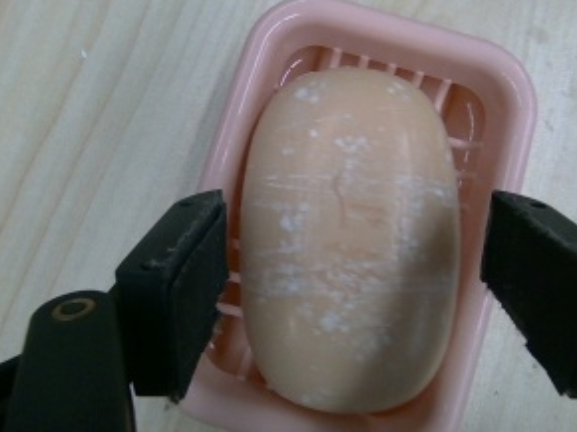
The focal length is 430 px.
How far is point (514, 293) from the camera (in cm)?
8.6
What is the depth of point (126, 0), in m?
0.156
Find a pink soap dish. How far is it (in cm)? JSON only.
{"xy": [319, 32], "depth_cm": 12.8}
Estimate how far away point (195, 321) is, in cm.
7.6
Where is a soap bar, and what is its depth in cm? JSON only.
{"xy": [349, 217], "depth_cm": 10.1}
